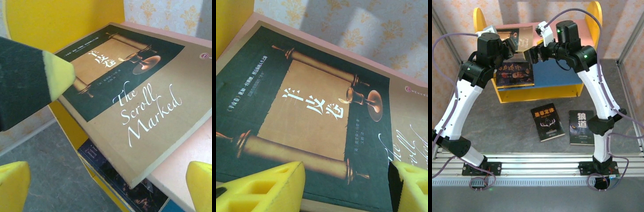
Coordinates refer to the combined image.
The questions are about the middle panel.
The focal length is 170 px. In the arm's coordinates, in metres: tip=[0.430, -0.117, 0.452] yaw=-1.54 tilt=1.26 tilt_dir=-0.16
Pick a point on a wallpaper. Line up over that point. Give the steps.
Wallpaper: at (404, 35)
Where the gripper would land: (323, 188)
Gap right in the picture: about 0.166 m
Gap up in the picture: about 0.365 m
Picture right, in the arm's axes = (cos(yaw), sin(yaw)) = (cos(-1.54), sin(-1.54)) = (0.031, -1.000)
Picture up, in the arm's axes = (-sin(yaw), cos(yaw)) = (1.000, 0.031)
Move = gap right * picture right + gap up * picture up = 0.166 * (0.031, -1.000) + 0.365 * (1.000, 0.031) = (0.370, -0.155) m
Goal = tip + move = (0.430, -0.117) + (0.370, -0.155) = (0.800, -0.272) m
Distance to move = sqrt(0.370^2 + (-0.155)^2) = 0.401 m
Already lined up (within 0.02 m)? 0.401 >= 0.02, so no
